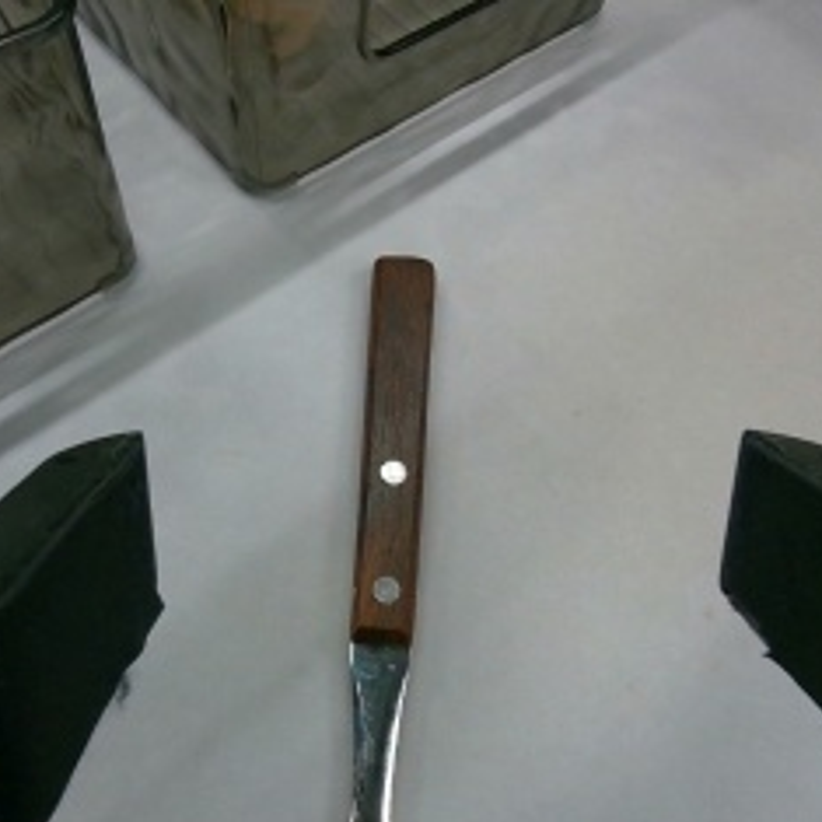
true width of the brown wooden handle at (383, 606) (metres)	0.013
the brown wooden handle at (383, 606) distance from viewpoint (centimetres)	16.0
